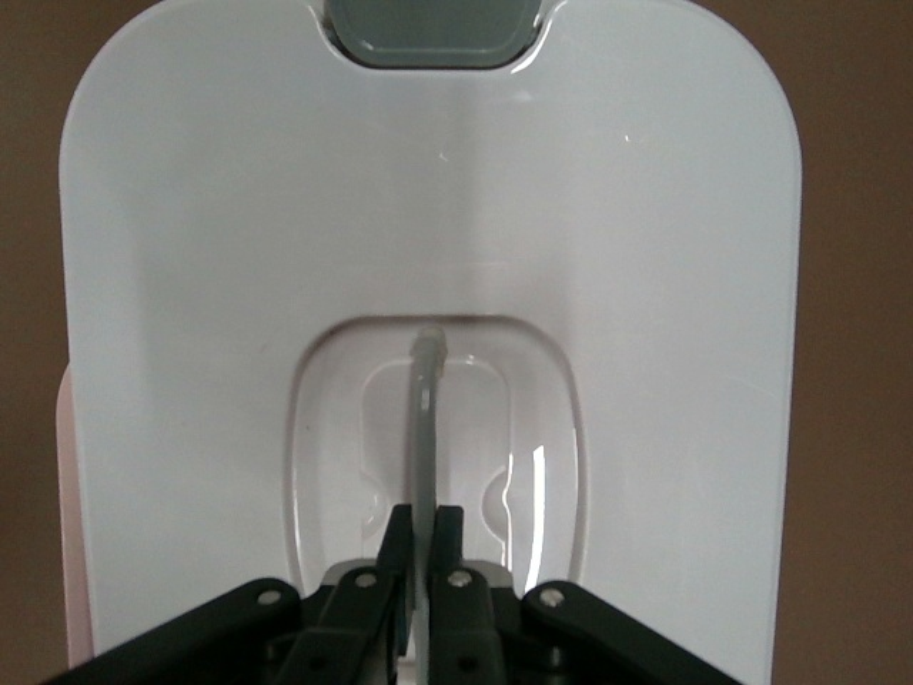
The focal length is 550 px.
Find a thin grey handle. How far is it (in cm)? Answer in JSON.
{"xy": [424, 428], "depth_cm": 16.3}
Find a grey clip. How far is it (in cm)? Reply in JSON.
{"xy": [435, 29], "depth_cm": 15.5}
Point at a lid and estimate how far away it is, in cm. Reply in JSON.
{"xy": [187, 286], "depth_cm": 16.8}
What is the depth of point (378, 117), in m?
0.161
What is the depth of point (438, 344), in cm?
16.8
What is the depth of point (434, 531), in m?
0.149
